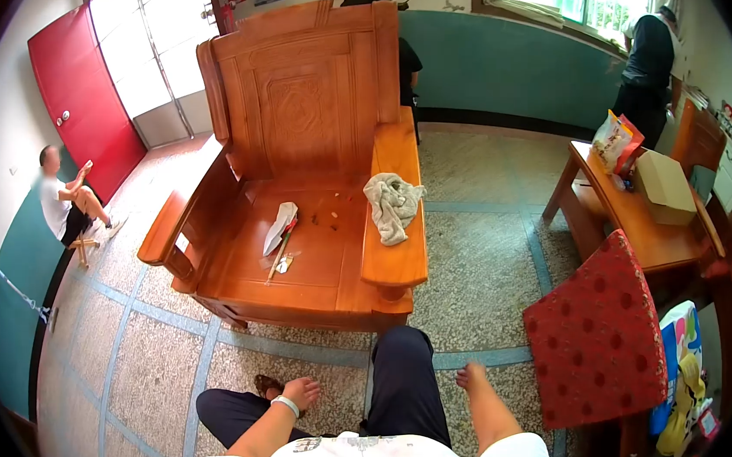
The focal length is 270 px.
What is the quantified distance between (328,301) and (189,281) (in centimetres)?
48.7

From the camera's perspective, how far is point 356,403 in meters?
0.83

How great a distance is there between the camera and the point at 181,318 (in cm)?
109.1

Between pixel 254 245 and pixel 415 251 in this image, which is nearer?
pixel 415 251

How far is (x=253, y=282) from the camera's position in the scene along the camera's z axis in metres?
0.75

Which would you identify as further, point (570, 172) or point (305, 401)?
point (570, 172)

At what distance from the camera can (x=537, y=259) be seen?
1.12m

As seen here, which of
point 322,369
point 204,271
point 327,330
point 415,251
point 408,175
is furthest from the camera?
point 327,330

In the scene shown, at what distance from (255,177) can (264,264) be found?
0.41 metres

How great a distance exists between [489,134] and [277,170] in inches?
65.69

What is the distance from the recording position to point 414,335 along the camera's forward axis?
22.83 inches

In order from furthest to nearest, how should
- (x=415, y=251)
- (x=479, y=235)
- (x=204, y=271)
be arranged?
(x=479, y=235), (x=204, y=271), (x=415, y=251)

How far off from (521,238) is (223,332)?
5.003 ft

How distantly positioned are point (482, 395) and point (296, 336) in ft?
2.61

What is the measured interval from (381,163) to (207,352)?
111.5 cm

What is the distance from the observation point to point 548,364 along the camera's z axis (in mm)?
728

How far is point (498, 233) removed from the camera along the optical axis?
4.087 feet

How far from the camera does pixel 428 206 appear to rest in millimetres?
1385

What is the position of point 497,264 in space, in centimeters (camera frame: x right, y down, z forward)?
(61.5, 17.3, 113.5)

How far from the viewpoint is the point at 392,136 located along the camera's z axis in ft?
2.54

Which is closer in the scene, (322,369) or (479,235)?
(322,369)

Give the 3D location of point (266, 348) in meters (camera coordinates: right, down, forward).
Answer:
(-0.420, 0.514, 0.997)

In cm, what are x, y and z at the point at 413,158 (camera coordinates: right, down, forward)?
(13.0, -18.8, 70.0)
